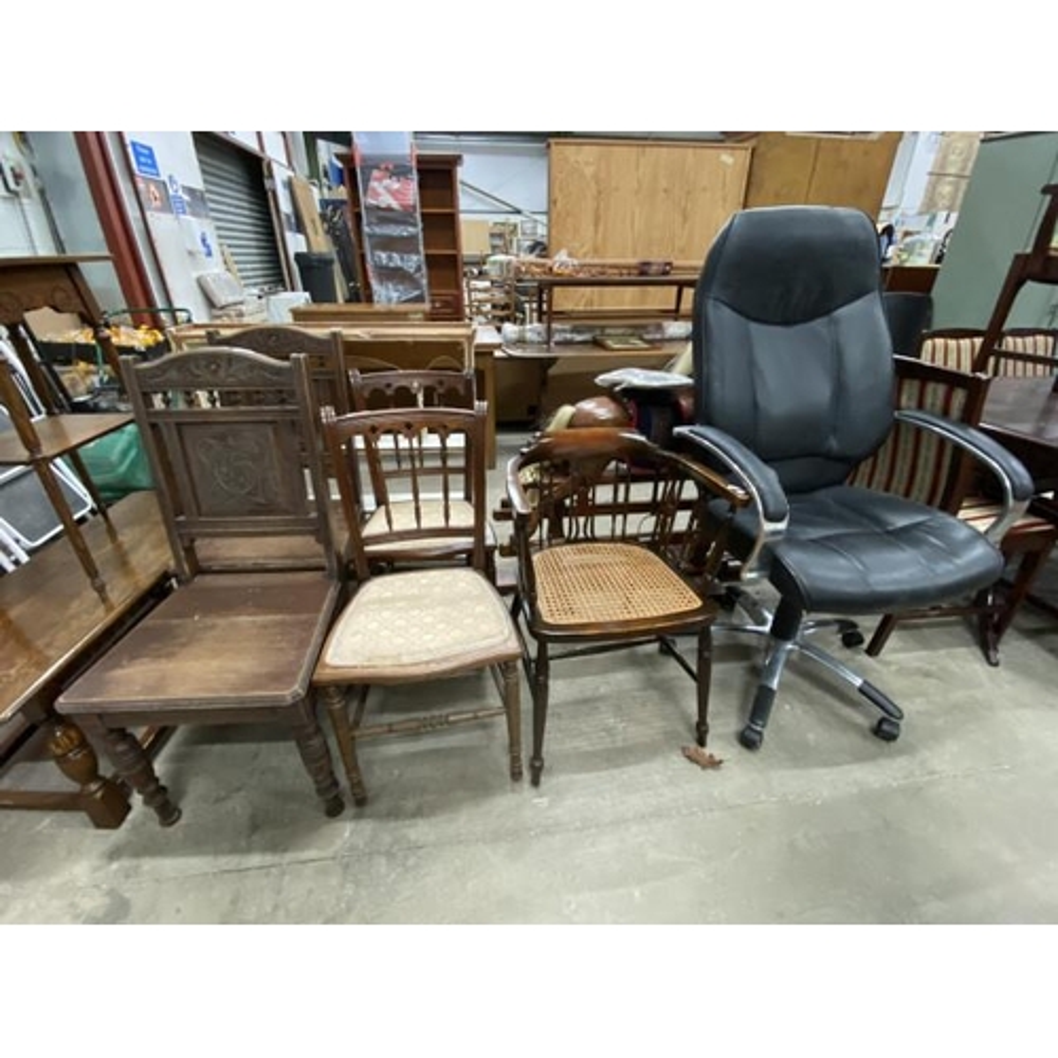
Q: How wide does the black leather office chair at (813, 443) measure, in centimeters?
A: 67.6
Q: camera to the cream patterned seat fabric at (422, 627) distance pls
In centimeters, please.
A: 121.6
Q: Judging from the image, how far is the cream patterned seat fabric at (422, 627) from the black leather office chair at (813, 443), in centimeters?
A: 99.2
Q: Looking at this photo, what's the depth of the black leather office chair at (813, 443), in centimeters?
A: 146.1
